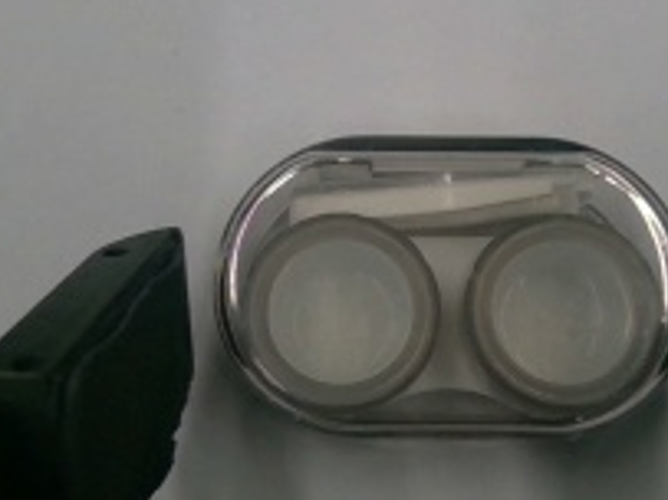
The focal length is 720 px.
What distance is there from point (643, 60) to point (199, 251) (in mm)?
82

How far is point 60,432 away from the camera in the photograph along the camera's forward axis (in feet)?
0.20

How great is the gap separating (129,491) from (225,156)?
0.200 ft

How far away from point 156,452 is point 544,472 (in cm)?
5.8

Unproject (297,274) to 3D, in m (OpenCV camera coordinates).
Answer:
(-0.005, 0.003, 0.097)

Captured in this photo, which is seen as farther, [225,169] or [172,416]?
[225,169]

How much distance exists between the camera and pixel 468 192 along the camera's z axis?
0.10 metres

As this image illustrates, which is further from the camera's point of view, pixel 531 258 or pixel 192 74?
pixel 192 74

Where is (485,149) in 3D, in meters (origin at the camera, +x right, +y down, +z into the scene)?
(0.021, -0.014, 0.098)

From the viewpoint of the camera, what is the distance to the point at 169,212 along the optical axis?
0.389 feet

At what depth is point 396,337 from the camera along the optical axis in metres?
0.10

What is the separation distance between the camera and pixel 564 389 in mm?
93

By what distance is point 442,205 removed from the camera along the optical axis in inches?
3.90

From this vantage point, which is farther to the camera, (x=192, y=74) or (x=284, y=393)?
(x=192, y=74)

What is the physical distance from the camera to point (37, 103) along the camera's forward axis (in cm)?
12.4

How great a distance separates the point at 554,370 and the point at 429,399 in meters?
0.02

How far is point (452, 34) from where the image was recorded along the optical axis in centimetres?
12.2

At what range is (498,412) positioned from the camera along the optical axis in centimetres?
9.6

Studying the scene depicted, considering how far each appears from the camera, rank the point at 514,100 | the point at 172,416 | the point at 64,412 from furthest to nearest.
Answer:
1. the point at 514,100
2. the point at 172,416
3. the point at 64,412

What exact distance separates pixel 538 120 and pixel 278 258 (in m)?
0.05

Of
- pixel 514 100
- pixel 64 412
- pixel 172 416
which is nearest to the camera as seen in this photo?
pixel 64 412

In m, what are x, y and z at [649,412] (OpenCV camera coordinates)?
(0.048, 0.025, 0.106)
